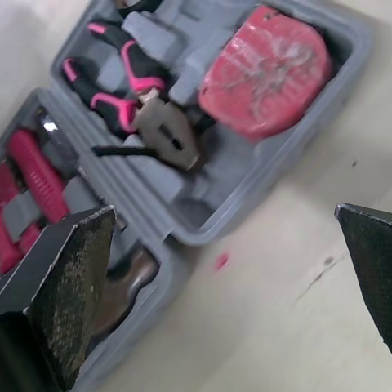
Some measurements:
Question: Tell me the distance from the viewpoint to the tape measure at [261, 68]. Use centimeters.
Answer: 15 cm

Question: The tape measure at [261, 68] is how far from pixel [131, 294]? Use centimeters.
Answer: 13 cm

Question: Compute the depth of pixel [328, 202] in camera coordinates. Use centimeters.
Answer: 14 cm

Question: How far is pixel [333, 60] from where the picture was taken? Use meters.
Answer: 0.13 m

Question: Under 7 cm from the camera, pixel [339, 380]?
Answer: no

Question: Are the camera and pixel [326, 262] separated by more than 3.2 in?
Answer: yes

